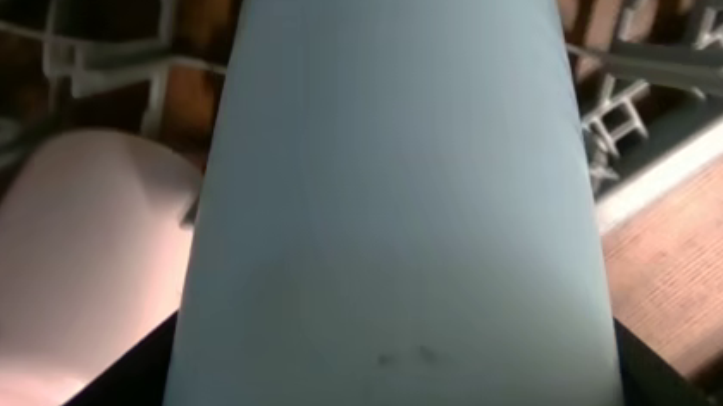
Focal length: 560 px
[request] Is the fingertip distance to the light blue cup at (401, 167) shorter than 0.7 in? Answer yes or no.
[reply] No
